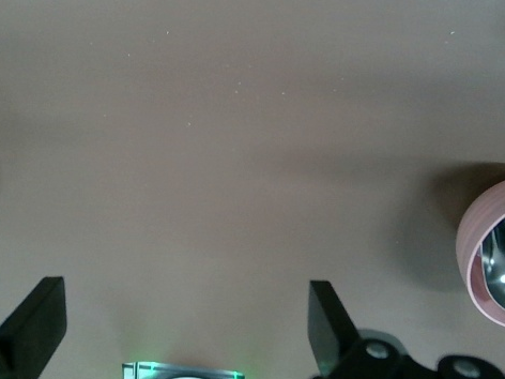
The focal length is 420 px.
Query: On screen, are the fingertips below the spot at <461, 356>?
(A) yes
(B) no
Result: (B)
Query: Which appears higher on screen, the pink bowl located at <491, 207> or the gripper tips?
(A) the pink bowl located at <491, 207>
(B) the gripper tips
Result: (A)
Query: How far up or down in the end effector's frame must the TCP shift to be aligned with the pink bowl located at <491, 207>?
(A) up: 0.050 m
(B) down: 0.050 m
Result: (B)
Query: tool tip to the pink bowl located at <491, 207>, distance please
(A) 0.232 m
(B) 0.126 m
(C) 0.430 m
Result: (C)
